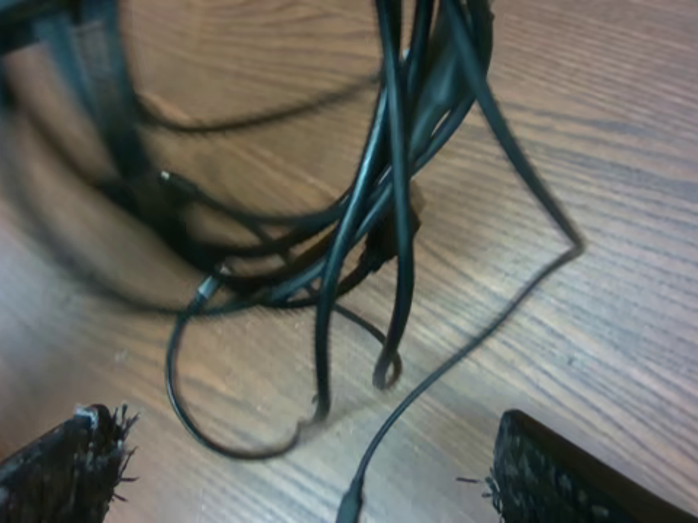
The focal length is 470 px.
depth of the spot at (297, 180): 0.35 m
depth gap the spot at (226, 456) vs the spot at (623, 185): 0.04 m
the spot at (658, 315) range from camera: 0.27 m
distance from camera to the spot at (58, 209): 0.42 m
depth reading for the spot at (650, 98): 0.29 m
the spot at (482, 422) distance from viewpoint: 0.29 m
the spot at (650, 98)–the spot at (226, 456) distance: 0.36 m
